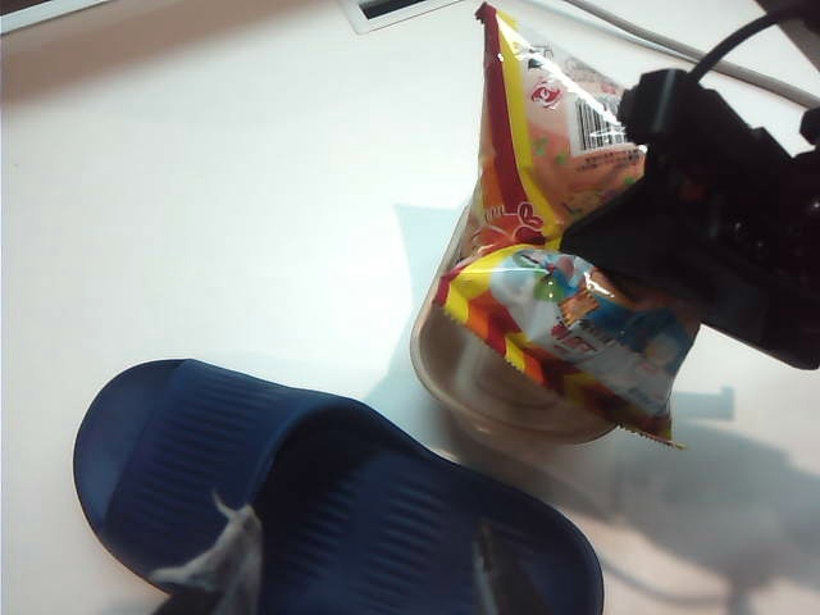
If you rotated this photo by 180 degrees, would the blue slipper be the lower of the two, compared with the plastic packet seen at (605, 340)?
no

If this picture were rotated 180 degrees, would the plastic packet seen at (605, 340) end up to the right or left of the blue slipper?
left

Trimming the image upward from its lower edge, which of the blue slipper or the plastic packet seen at (605, 340) is the last to be trimmed off?
the plastic packet

A person faces the camera. To push the plastic packet seen at (605, 340) toward the blue slipper, which way should they slide it, their left or right?
right

